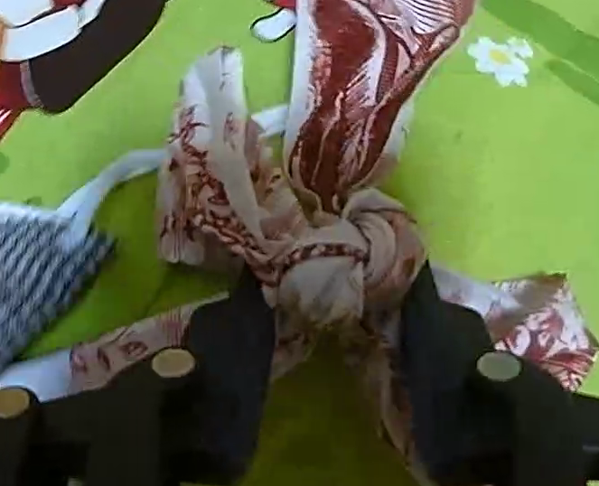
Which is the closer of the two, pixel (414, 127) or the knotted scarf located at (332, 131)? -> knotted scarf located at (332, 131)
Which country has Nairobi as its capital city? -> Nairobi is the capital city of Kenya.
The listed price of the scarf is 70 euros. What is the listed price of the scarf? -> The listed price of the scarf is 70 euros.
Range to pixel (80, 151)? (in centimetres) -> 14.6
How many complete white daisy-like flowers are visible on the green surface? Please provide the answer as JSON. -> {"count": 1}
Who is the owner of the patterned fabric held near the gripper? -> The photo cannot show that.
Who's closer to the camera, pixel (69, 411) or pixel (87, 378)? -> pixel (69, 411)
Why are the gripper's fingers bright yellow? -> The gripper's fingers are in fact black, not bright yellow.
